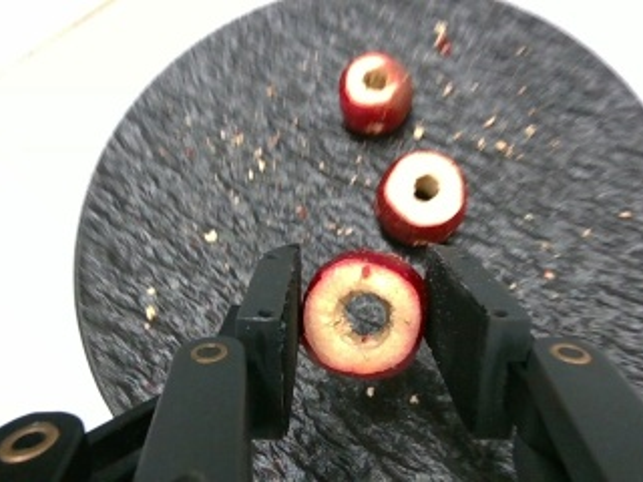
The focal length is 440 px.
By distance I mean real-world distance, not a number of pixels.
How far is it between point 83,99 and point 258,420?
20.6 cm

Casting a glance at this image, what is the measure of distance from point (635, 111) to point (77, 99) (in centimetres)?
24.3

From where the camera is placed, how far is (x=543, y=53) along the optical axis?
0.164 metres

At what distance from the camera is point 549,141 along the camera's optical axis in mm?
157

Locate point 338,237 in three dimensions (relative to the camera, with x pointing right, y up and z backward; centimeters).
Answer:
(0.6, 0.1, -16.3)

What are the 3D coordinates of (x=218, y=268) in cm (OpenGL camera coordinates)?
(-3.9, -1.0, -16.4)

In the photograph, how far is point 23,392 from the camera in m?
0.171

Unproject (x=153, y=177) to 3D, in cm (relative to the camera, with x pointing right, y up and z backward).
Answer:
(-6.7, 2.5, -17.6)

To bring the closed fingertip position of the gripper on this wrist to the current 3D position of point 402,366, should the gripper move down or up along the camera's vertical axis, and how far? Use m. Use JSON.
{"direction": "down", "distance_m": 0.022}

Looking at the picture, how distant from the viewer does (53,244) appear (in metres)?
0.192

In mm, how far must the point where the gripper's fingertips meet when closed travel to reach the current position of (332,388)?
52

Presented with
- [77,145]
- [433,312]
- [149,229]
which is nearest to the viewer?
[433,312]

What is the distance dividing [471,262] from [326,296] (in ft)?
0.108

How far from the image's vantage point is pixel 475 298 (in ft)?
0.249

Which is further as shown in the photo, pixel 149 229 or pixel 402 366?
pixel 149 229

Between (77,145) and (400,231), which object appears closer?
(400,231)

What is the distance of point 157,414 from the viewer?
54mm

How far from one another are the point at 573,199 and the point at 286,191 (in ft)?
0.340

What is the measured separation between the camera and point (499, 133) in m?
0.163

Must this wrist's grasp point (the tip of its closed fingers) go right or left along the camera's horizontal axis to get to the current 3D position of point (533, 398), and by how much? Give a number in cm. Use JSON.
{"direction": "right", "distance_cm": 2.0}

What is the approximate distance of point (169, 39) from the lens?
8.78 inches

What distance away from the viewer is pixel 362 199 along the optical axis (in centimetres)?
16.7

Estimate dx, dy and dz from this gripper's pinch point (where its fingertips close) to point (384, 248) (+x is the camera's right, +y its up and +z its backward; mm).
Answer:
(13, 4, -47)

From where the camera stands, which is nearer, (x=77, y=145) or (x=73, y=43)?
(x=77, y=145)

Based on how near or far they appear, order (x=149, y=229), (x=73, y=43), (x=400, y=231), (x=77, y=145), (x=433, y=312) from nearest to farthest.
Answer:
(x=433, y=312)
(x=400, y=231)
(x=149, y=229)
(x=77, y=145)
(x=73, y=43)

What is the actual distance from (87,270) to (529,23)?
0.631 ft

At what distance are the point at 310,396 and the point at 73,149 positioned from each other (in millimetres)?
162
